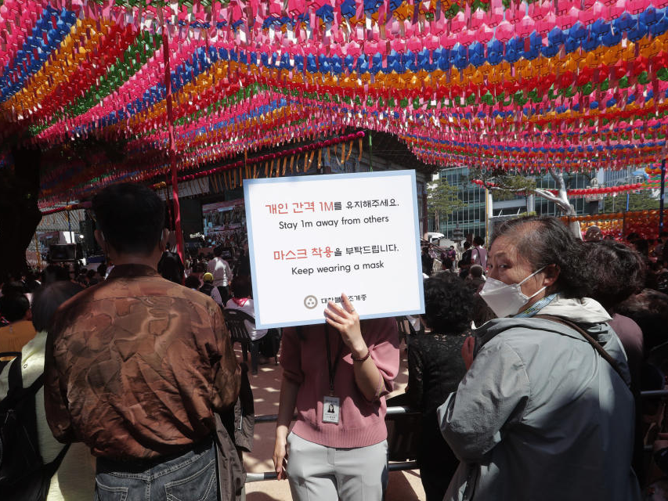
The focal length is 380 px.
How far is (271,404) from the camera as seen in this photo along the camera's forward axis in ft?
13.9

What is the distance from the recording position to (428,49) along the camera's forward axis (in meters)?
3.53

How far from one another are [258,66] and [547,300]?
3.85 metres

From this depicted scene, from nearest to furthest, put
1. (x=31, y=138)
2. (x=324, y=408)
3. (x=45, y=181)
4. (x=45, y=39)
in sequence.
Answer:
(x=324, y=408), (x=45, y=39), (x=31, y=138), (x=45, y=181)

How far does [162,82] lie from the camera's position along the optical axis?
187 inches

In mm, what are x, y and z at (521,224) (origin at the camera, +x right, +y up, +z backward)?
(685, 96, -1377)

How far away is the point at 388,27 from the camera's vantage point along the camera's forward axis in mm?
2782

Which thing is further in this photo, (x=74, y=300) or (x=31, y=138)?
(x=31, y=138)

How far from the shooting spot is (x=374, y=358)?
1558mm

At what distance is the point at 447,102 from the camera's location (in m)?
5.03

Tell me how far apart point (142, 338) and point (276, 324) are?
43cm

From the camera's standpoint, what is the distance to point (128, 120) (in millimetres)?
6269

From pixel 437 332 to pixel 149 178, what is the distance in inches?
524

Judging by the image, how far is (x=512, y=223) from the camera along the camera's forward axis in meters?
1.39

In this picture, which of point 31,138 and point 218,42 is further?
point 31,138

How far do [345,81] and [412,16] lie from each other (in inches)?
67.8

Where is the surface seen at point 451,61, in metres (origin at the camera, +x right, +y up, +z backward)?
(1.14, 1.83, -3.63)

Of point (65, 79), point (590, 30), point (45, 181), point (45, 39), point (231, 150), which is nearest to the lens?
point (590, 30)

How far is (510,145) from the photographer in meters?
7.36

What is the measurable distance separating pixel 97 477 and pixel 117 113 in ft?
19.6

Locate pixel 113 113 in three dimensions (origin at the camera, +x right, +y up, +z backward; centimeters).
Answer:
(-338, 211, -580)

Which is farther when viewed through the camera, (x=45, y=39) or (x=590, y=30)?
(x=45, y=39)

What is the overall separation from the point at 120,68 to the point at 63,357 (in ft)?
13.7
